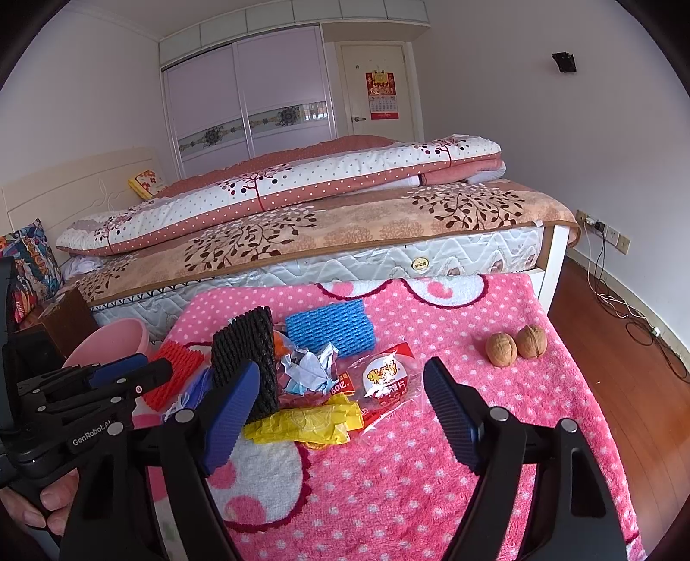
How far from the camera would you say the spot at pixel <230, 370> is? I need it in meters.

0.202 m

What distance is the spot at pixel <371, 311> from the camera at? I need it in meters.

0.334 m

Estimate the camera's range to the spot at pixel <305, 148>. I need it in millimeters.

1608 mm

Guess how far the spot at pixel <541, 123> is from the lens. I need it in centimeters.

113.3 cm

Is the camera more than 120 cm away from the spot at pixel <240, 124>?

yes

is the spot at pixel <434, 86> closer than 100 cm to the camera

no

